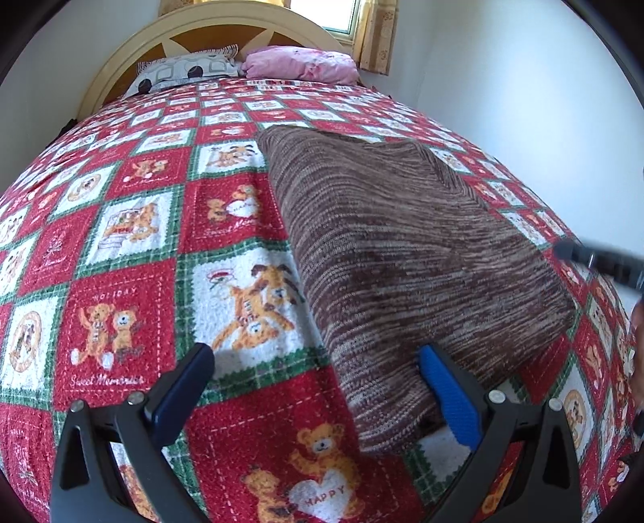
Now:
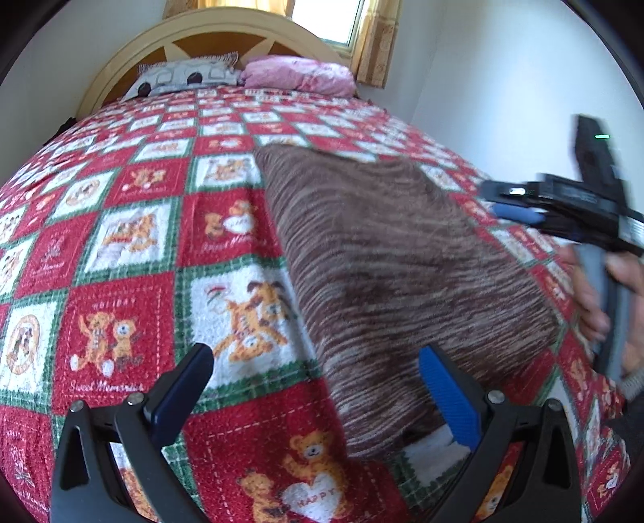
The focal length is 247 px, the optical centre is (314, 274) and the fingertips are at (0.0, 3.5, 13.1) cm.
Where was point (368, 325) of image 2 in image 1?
[378, 310]
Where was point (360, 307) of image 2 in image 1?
[368, 290]
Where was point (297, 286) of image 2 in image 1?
[301, 269]
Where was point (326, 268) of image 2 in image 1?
[330, 249]
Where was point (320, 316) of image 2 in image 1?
[326, 301]
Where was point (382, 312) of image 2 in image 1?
[393, 295]
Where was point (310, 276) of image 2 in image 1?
[313, 258]
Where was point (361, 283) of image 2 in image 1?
[369, 264]
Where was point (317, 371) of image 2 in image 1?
[326, 359]
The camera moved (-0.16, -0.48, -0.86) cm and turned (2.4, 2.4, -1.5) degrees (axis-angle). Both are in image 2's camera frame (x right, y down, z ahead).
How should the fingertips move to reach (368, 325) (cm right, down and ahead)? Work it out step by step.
Same point in image 1: (378, 310)
Lens distortion: small
Corrected for the turn = (378, 310) rotated by (-2.4, -2.4, 1.5) degrees = (366, 322)
Disparity in y = 322 − 325 = -3 px, too small to triangulate
Depth ≈ 11.0 cm
Right of the camera ≈ 2.5 cm
Down from the camera ≈ 2.4 cm
From the fingertips = (right, down, depth) − fingertips = (2.5, 2.4, 11.0) − (0.0, 3.5, 13.1) = (2.5, -1.1, -2.1) cm
Between the fingers? maybe
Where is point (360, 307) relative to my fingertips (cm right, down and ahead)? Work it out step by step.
Same point in image 1: (368, 290)
Lens distortion: small
Corrected for the turn = (368, 290) rotated by (-2.4, -2.4, 1.5) degrees = (357, 302)
Disparity in y = 302 − 307 = -5 px, too small to triangulate
Depth ≈ 11.3 cm
Right of the camera = (x − centre x) × depth / focal length = (360 − 314) × 11.3 / 247 = 2.1 cm
Down from the camera = (y − centre y) × depth / focal length = (307 − 274) × 11.3 / 247 = 1.5 cm
From the fingertips = (right, down, depth) − fingertips = (2.1, 1.5, 11.3) − (0.0, 3.5, 13.1) = (2.1, -2.0, -1.8) cm
Between the fingers? no
